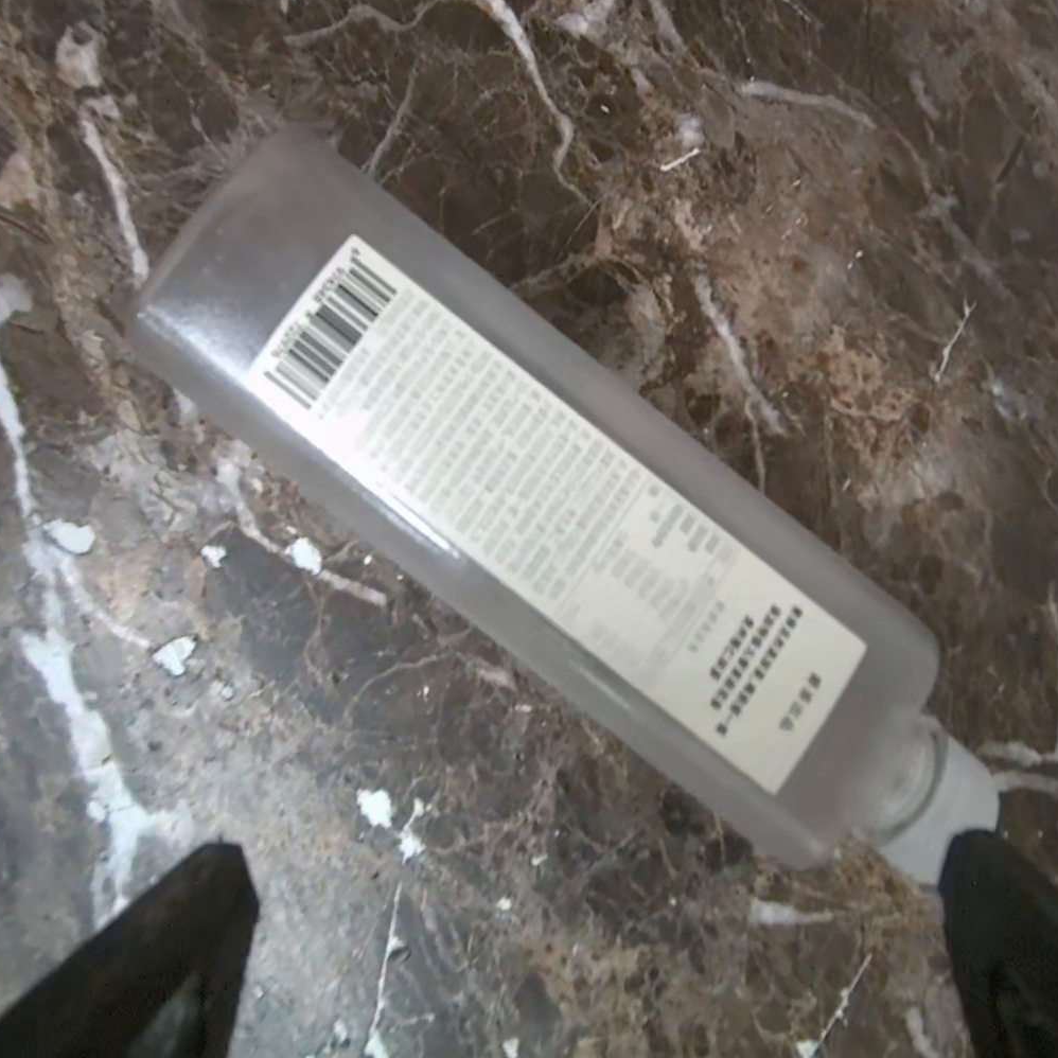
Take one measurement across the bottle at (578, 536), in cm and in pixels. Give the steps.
Physical size ≈ 5.3 cm
Opposite edges: (496, 640), (670, 424)
Size in the image = sqrt((670 - 496)^2 + (640 - 424)^2) = 277 px
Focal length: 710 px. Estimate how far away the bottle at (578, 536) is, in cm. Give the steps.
Depth = focal length * physical size / size in the image = 710 * 5.3 / 277 = 13.6 cm
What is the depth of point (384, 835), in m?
0.184
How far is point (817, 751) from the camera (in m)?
0.140
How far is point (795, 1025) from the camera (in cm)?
19.0
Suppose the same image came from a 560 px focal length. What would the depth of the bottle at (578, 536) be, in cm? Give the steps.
Depth = focal length * physical size / size in the image = 560 * 5.3 / 277 = 10.7 cm
